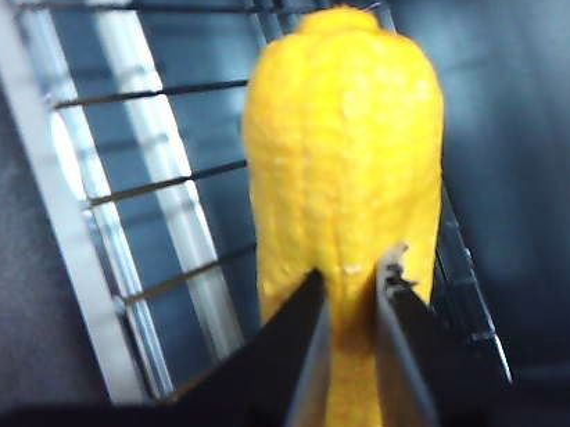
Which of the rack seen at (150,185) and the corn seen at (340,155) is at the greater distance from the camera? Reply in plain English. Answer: The rack lies farther out.
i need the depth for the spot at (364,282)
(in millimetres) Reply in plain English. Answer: It's roughly 125 mm from the lens.
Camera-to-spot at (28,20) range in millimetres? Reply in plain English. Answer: 196 mm or so.
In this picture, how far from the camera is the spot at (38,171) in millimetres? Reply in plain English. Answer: About 197 mm from the camera.
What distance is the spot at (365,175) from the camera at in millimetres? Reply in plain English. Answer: 117 mm.
